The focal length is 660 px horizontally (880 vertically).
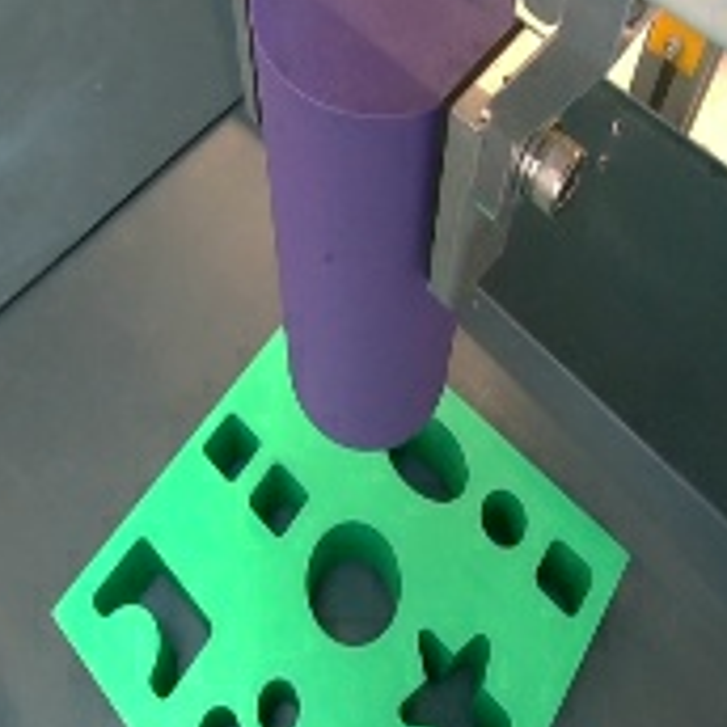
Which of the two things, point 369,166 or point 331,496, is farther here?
point 331,496

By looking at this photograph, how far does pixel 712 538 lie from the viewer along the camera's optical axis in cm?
44.4

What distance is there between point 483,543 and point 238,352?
0.208m

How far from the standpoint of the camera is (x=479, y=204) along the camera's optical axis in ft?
0.397

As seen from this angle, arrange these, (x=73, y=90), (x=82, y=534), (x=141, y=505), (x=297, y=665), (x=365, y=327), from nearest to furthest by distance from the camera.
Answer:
(x=365, y=327), (x=297, y=665), (x=141, y=505), (x=82, y=534), (x=73, y=90)

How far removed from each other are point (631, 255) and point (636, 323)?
0.128ft

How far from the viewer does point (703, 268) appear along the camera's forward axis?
37.6cm

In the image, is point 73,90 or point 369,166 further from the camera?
point 73,90

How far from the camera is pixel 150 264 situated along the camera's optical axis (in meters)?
0.517

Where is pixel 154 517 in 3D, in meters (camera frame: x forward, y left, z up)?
(0.382, 0.122, -0.067)

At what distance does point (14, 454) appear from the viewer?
1.470ft

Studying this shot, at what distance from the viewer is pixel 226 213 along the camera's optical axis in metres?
0.540

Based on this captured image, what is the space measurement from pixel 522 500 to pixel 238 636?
0.172m

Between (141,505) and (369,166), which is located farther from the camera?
(141,505)

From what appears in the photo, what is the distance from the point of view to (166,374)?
478mm

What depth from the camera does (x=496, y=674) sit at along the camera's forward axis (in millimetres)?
357

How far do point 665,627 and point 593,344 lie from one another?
0.459 feet

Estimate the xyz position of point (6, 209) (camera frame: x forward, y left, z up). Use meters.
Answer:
(0.490, 0.277, 0.090)

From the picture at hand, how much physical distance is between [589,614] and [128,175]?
0.426m

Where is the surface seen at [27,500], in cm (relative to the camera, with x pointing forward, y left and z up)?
(43.5, 22.7, -7.0)

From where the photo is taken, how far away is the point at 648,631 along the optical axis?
419mm

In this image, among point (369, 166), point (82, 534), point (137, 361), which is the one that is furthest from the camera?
point (137, 361)

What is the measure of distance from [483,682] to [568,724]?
0.073 meters
